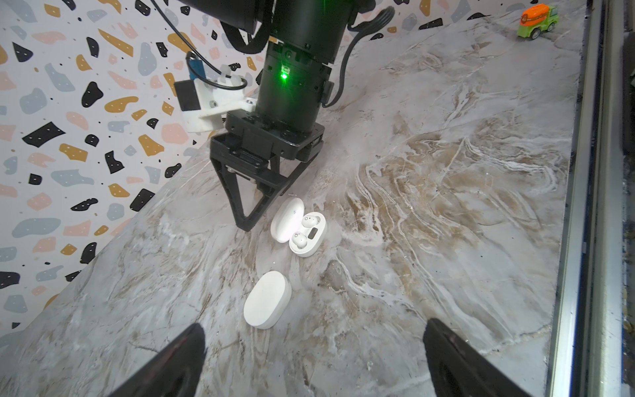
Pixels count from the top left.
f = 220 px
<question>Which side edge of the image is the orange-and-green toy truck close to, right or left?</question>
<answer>right</answer>
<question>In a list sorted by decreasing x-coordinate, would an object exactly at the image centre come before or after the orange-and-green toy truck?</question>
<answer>after</answer>
